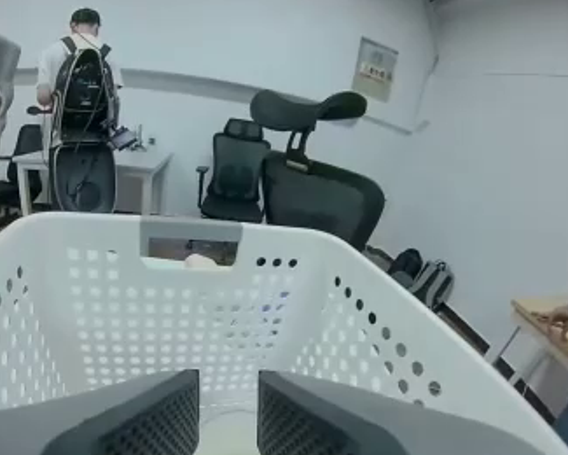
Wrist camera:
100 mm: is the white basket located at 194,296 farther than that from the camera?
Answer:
Yes
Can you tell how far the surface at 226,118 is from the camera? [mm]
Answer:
2410
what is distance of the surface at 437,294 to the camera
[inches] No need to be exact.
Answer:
91
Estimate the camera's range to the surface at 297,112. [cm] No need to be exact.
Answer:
71
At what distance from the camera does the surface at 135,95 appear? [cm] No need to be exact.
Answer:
207
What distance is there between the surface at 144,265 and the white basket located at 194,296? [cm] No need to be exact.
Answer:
5
